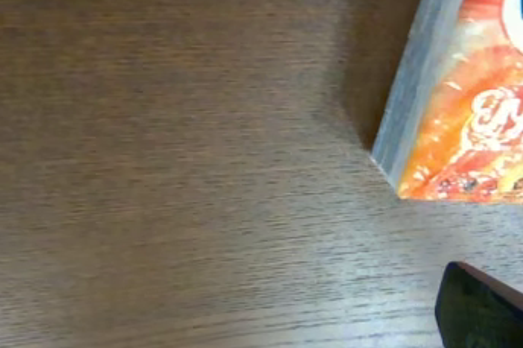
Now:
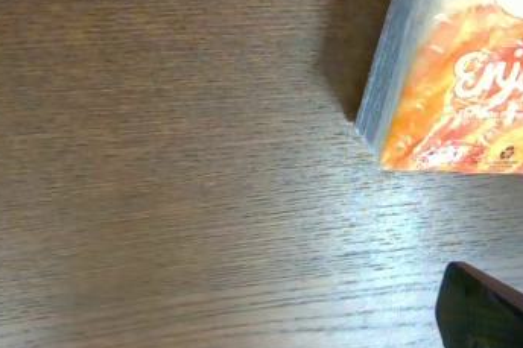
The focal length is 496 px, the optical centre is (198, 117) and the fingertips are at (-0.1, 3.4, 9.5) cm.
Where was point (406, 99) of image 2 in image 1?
[424, 133]
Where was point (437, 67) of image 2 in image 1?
[454, 103]
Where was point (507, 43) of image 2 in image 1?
[521, 81]
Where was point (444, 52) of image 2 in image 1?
[462, 89]
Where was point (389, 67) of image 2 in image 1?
[408, 101]
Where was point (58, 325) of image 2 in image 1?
[75, 346]
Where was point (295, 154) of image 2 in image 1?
[312, 181]
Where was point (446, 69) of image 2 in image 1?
[463, 105]
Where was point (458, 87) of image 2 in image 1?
[474, 122]
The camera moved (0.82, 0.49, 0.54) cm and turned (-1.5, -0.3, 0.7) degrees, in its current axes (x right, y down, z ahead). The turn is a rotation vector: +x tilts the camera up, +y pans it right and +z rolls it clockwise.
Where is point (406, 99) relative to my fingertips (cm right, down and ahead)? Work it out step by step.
Match in image 1: (424, 133)
Lens distortion: small
Corrected for the turn = (424, 133) rotated by (1.5, 0.3, -0.7) degrees = (427, 117)
Parallax in x = 427 - 406 = 21 px
Pixels from centre = 427 - 198 = 229 px
Depth = (focal length * move right - pixels from centre * move ahead) / parallax = (496 * 0.82 - 229 * 0.54) / 21 = (406.72 - 123.66) / 21 = 283.06 / 21 = 13.5 cm
Right of the camera = (x - centre x) * depth / focal length = (406 - 198) * 13.5 / 496 = 5.7 cm
Down from the camera = (y - centre y) * depth / focal length = (99 - 117) * 13.5 / 496 = -0.5 cm
Offset = (right, down, depth) - fingertips = (5.7, -0.5, 13.5) - (-0.1, 3.4, 9.5) = (5.8, -3.9, 4.0) cm
Between the fingers? no
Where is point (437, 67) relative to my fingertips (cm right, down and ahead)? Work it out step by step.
Match in image 1: (454, 103)
Lens distortion: small
Corrected for the turn = (454, 103) rotated by (1.5, 0.3, -0.7) degrees = (457, 87)
Parallax in x = 457 - 437 = 20 px
Pixels from centre = 457 - 198 = 259 px
Depth = (focal length * move right - pixels from centre * move ahead) / parallax = (496 * 0.82 - 259 * 0.54) / 20 = (406.72 - 139.86) / 20 = 266.86 / 20 = 13.3 cm
Right of the camera = (x - centre x) * depth / focal length = (437 - 198) * 13.3 / 496 = 6.4 cm
Down from the camera = (y - centre y) * depth / focal length = (67 - 117) * 13.3 / 496 = -1.3 cm
Offset = (right, down, depth) - fingertips = (6.4, -1.3, 13.3) - (-0.1, 3.4, 9.5) = (6.5, -4.7, 3.8) cm
Between the fingers? no
